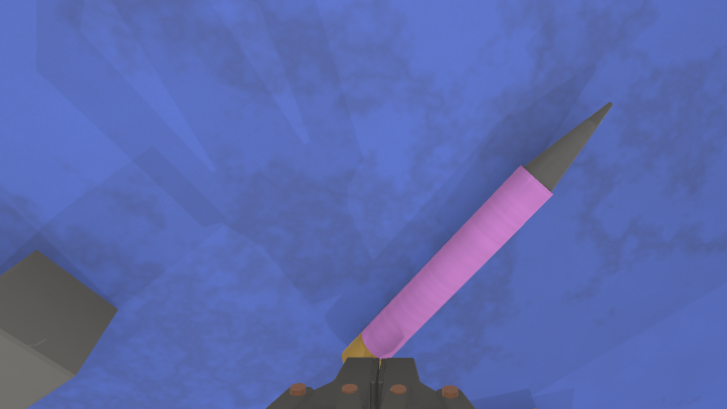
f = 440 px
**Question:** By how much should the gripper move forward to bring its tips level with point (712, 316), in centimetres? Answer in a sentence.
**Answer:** Projected onto the approach axis, the distance from the fingertips to point (712, 316) comes to 4.7 centimetres.

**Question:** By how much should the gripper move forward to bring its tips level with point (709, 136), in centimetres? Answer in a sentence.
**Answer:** Projected onto the approach axis, the distance from the fingertips to point (709, 136) comes to 1.0 centimetres.

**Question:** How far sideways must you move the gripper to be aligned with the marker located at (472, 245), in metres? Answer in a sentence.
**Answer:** Taken left-right from the claw, the marker located at (472, 245) is located 0.031 metres to the right.

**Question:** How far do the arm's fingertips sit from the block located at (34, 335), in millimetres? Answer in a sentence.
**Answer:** The separation between the fingertips and the block located at (34, 335) measures 102 millimetres.

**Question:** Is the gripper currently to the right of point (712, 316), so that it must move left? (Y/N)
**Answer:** N

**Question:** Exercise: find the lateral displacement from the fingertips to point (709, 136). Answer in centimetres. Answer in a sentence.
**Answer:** Laterally, point (709, 136) lies away from the gripper tips by 11.9 centimetres to the right.

